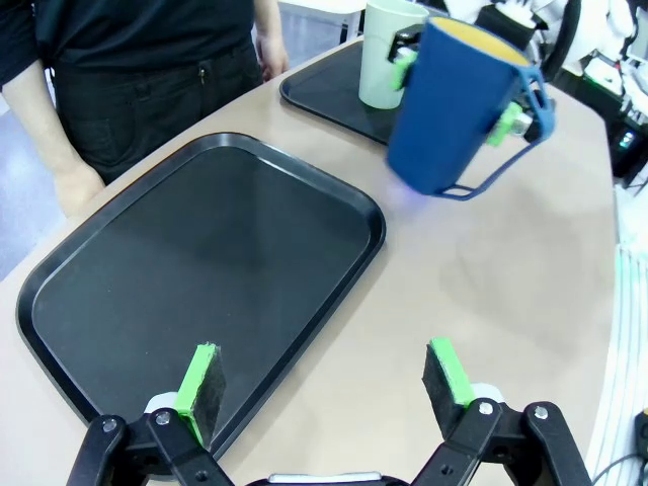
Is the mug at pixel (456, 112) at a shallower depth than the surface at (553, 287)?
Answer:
yes
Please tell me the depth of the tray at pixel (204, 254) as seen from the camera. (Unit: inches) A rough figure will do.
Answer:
13 inches from the camera.
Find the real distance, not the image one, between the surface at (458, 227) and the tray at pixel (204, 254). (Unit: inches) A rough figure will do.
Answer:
Just about 11 inches.
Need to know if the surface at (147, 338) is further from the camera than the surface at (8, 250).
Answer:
no
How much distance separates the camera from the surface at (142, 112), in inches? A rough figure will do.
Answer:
19 inches or so.
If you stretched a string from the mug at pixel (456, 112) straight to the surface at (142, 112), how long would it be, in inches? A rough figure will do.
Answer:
~18 inches
